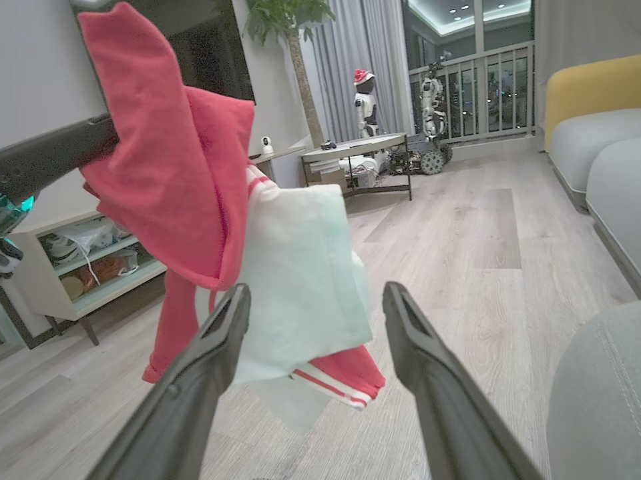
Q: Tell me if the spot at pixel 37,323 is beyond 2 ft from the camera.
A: Yes
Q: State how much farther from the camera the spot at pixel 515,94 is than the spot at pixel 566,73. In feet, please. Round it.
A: 3 ft
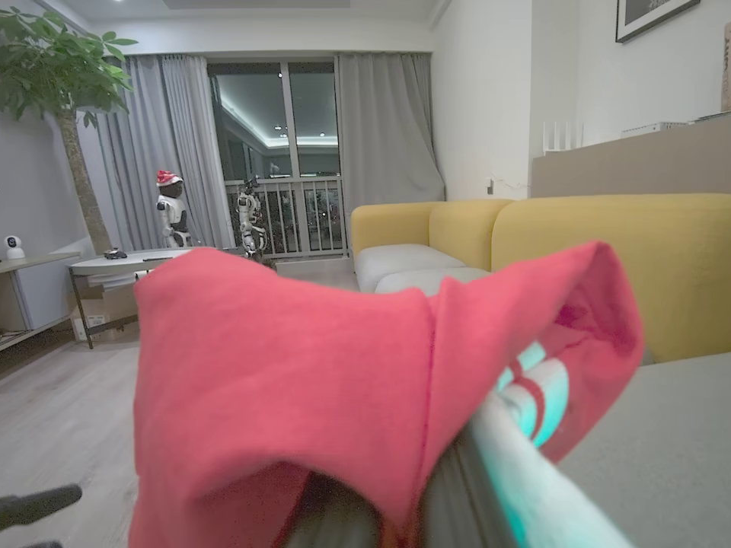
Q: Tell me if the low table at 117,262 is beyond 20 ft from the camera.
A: No
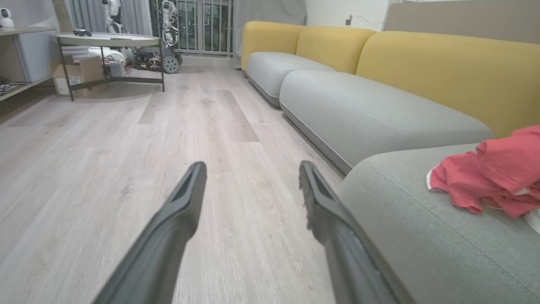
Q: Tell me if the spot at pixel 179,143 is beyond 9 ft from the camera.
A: No
